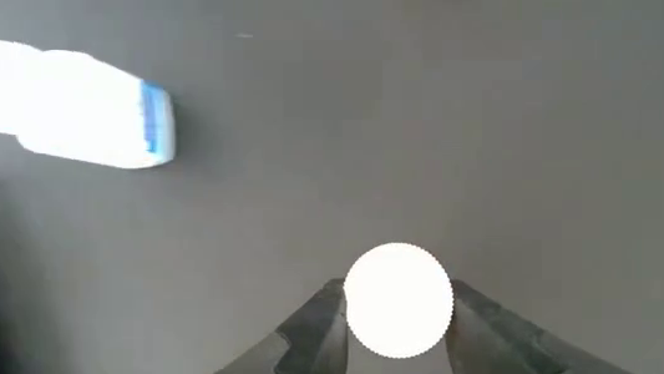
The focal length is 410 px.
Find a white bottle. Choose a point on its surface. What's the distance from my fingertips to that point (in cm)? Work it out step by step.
Where the fingertips would meet: at (403, 299), depth ≈ 11.0 cm
White bottle: at (84, 112), depth ≈ 19.3 cm
Forward = object depth - fingertip depth = 19.3 - 11.0 = 8.3 cm
Right of the fingertips ≈ -14.6 cm
Down from the fingertips ≈ -7.5 cm
Distance = √(forward² + right² + down²) = √(8.3² + (-14.6)² + (-7.5)²) = 18.4 cm
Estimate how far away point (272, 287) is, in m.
0.242
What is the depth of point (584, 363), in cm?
6.1
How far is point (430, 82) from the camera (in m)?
0.217
